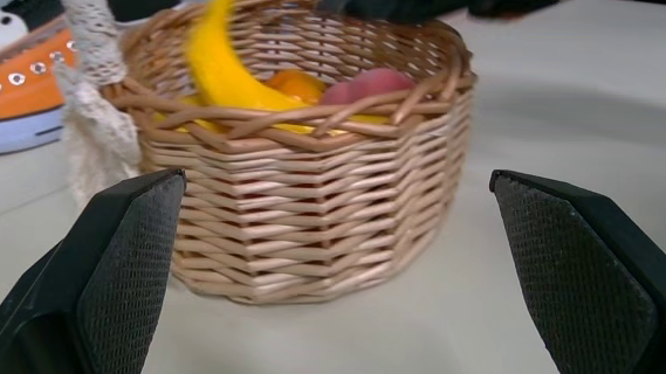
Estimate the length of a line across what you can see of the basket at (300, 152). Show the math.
Physical size: about 19.2 cm
Endpoints: (66, 109), (456, 182)
Size in pixels = sqrt((456 - 66)^2 + (182 - 109)^2) = 397 px
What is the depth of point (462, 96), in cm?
21.6
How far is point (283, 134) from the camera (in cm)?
17.3
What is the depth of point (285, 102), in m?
0.234
